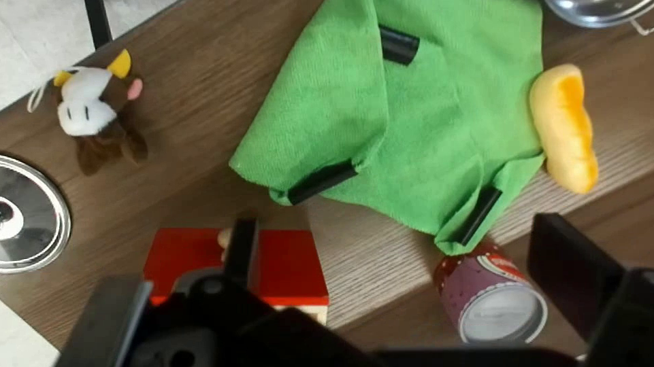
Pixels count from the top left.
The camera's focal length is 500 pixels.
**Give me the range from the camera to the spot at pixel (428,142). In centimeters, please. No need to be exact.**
~35 cm

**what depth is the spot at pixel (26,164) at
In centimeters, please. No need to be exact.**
~33 cm

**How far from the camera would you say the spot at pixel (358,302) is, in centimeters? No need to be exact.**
~42 cm

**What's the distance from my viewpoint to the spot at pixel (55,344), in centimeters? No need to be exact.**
~41 cm

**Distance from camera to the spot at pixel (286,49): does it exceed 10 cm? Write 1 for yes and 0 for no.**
1

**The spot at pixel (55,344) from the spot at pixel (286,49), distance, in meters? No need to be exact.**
~0.31 m

